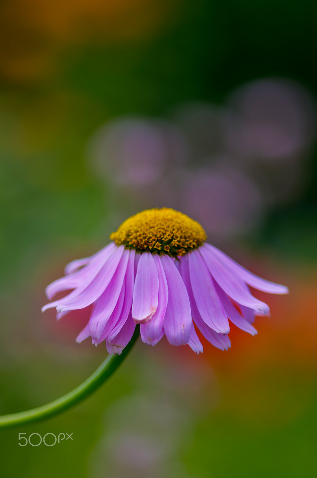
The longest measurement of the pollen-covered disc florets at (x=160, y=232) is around 0.8 inches.
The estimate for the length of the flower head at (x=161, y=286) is 2.0 inches.
